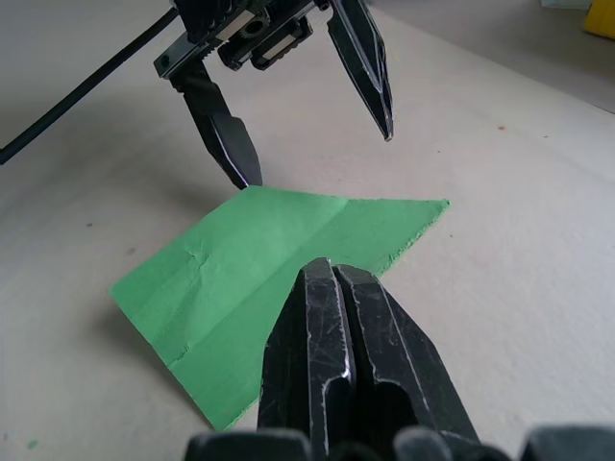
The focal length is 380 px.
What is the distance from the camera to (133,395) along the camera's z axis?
14.8 cm

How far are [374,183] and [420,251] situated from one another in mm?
50

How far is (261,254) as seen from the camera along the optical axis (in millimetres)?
182

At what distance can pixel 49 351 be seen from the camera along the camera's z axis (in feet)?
0.533

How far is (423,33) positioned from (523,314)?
0.802ft

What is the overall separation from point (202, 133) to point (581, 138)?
0.698 ft

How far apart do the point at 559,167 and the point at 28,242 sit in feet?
0.964

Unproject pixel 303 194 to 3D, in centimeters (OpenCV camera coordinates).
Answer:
(-0.3, -1.8, 20.5)

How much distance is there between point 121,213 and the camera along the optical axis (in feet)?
0.697

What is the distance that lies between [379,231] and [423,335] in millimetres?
121

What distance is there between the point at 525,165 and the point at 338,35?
12.6cm

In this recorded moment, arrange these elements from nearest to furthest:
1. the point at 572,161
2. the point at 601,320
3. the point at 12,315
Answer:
the point at 601,320 < the point at 12,315 < the point at 572,161

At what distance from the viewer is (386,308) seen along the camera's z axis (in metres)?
0.072

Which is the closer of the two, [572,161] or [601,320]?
[601,320]

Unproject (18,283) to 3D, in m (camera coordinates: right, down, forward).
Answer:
(-0.146, 0.028, 0.187)

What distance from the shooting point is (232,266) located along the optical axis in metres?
0.179

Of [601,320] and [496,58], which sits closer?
[601,320]

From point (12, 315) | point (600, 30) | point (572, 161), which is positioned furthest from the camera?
point (600, 30)

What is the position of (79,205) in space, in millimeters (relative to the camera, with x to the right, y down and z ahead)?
(-135, -14, 219)

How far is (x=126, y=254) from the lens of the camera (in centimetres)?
19.2

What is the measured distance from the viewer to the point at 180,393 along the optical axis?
148 mm

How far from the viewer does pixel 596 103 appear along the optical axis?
0.766 ft

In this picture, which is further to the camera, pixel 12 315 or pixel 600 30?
pixel 600 30
